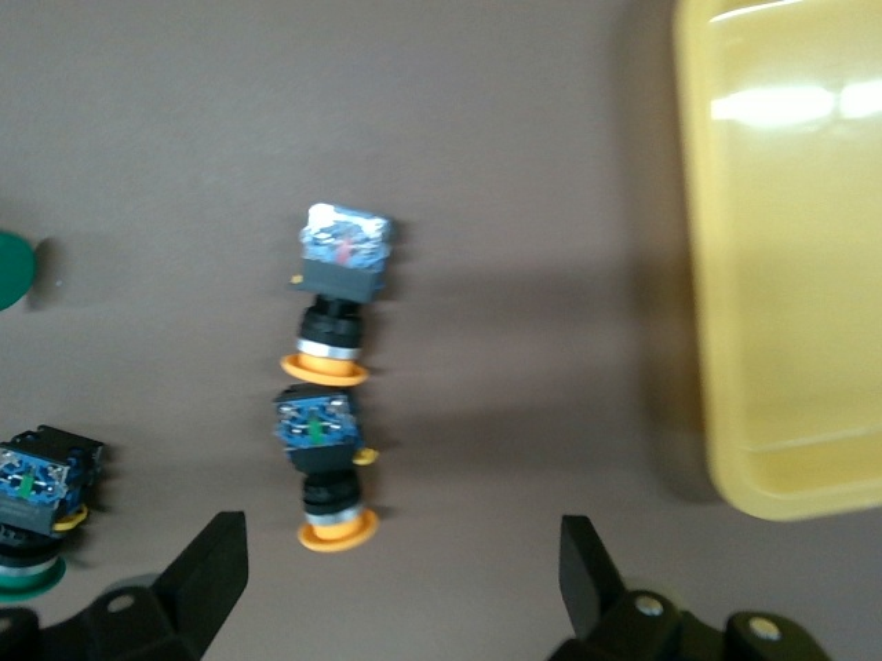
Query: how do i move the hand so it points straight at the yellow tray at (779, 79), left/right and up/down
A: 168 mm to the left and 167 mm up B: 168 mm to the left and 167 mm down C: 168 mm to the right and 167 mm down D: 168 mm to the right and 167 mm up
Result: D
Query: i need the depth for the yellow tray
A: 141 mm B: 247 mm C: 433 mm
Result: B
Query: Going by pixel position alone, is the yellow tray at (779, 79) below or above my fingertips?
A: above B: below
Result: A
